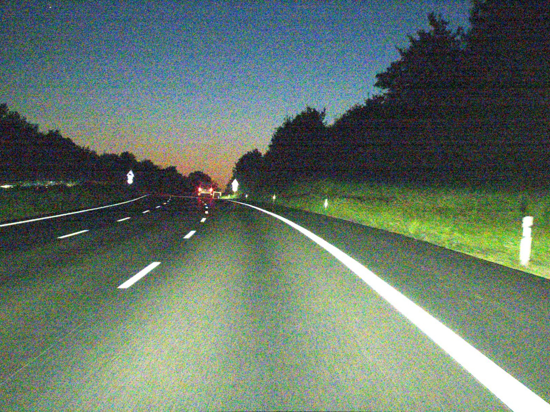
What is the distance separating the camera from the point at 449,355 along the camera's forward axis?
10.8m

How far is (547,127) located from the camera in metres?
37.6

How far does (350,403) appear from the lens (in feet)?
27.6

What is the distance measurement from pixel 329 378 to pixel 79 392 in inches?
79.7

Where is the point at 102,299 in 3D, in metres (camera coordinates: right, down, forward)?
(-2.36, 1.28, 16.14)

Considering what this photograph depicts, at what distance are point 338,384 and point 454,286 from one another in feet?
30.9

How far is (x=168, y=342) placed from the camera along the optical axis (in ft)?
38.2

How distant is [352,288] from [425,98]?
189 feet

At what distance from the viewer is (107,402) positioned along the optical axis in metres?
8.46

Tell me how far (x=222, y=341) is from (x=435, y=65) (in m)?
66.5

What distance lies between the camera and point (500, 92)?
51.9 m

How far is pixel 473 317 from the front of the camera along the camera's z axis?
13981mm

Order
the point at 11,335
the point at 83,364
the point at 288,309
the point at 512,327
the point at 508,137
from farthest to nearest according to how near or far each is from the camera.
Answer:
the point at 508,137, the point at 288,309, the point at 512,327, the point at 11,335, the point at 83,364

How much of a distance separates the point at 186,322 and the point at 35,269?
8.83 m

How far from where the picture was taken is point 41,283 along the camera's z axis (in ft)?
60.8

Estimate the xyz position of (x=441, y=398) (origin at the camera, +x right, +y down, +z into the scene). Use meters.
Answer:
(1.23, 1.40, 8.63)

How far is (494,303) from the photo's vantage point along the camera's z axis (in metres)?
15.6

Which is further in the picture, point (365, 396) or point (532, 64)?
point (532, 64)

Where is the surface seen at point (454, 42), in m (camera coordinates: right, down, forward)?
(11.51, -10.46, 75.33)

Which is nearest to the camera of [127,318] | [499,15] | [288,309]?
[127,318]

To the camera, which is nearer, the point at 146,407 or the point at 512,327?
the point at 146,407

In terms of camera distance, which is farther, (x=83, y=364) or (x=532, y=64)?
(x=532, y=64)

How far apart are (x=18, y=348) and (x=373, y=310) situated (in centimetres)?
513
